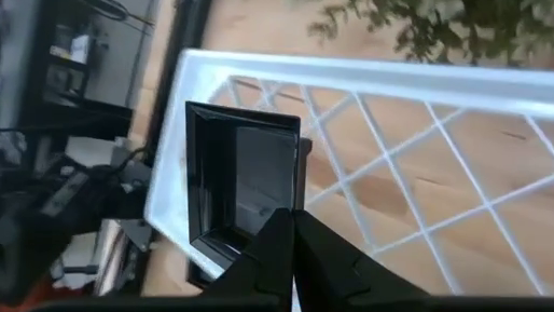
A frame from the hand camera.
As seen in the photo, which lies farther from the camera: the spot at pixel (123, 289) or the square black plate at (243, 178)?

spot at pixel (123, 289)

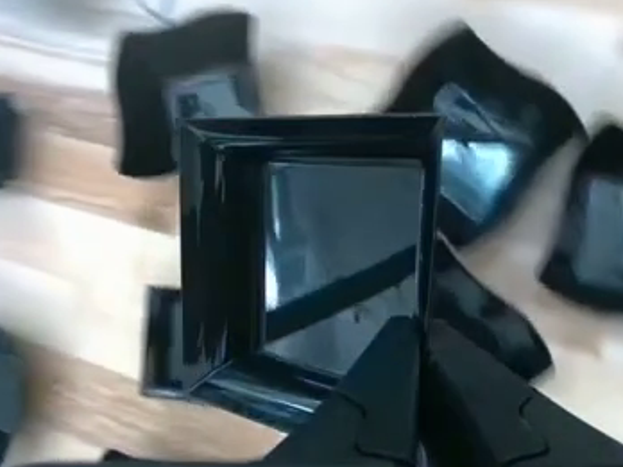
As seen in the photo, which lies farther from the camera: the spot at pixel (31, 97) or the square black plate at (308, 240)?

spot at pixel (31, 97)

